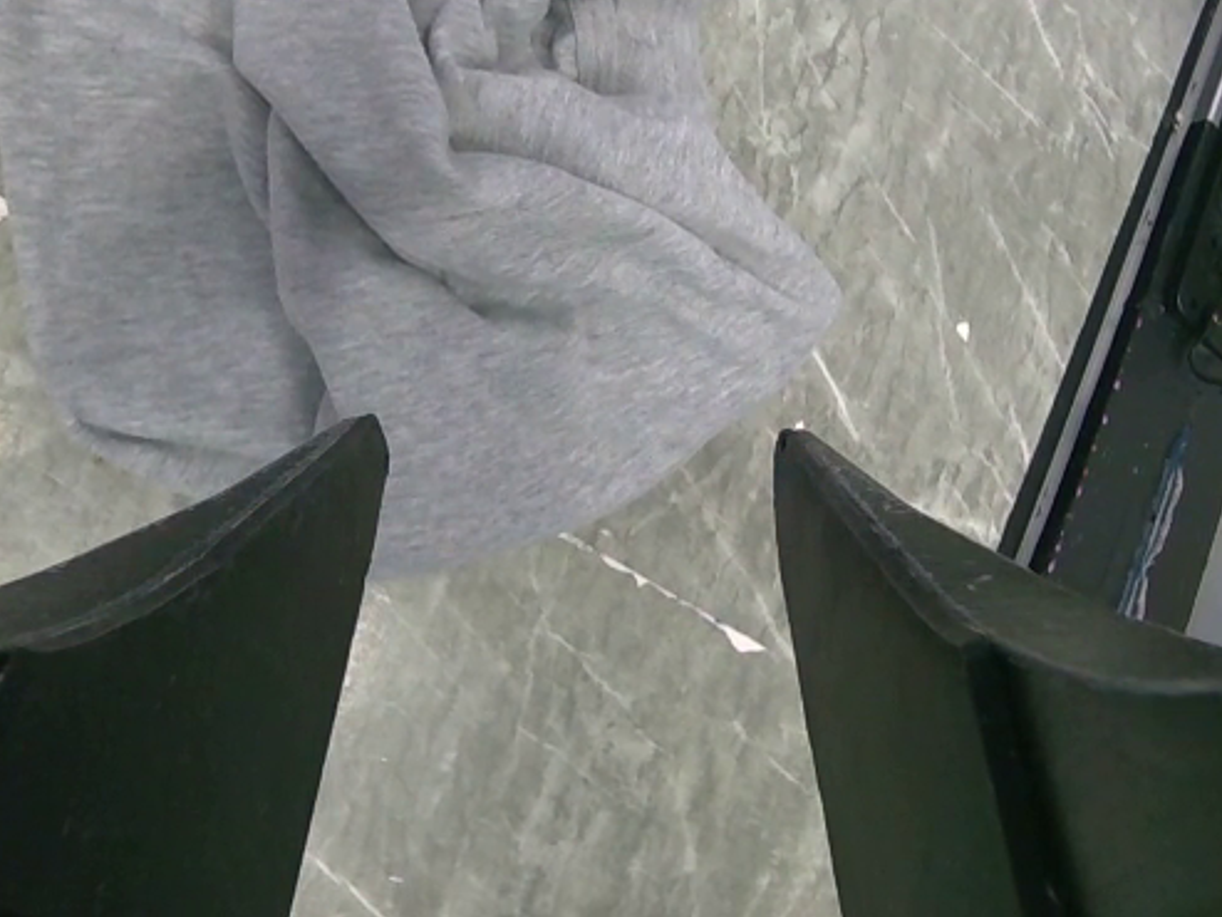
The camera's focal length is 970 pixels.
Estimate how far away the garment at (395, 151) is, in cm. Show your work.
True size ~ 20.3 cm
Opposite edges: (3, 151), (722, 151)
Size in the image = 722 - 3 = 719 px
Depth = focal length * true size / size in the image = 970 * 20.3 / 719 = 27.4 cm
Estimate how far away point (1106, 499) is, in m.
0.495
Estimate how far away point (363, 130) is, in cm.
25.3
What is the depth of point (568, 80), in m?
0.275
